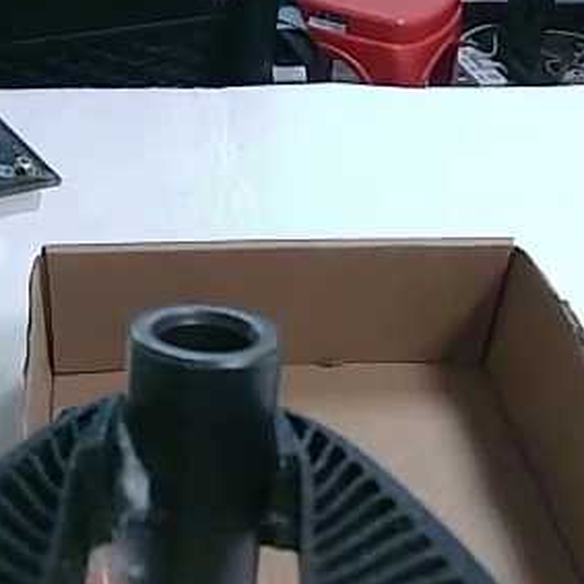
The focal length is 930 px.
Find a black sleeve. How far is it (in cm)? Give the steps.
Location: (203, 397)
Endpoints: (121, 458), (277, 467)
Apparent size = √((277 - 121)² + (467 - 458)²) = 156 px
Physical size ≈ 2.0 cm
Depth = focal length · physical size / apparent size = 930 · 2.0 / 156 = 11.9 cm
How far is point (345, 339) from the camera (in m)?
0.300
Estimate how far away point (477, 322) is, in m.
0.301
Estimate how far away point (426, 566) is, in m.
0.097
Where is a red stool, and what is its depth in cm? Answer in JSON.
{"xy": [370, 11], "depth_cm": 122.2}
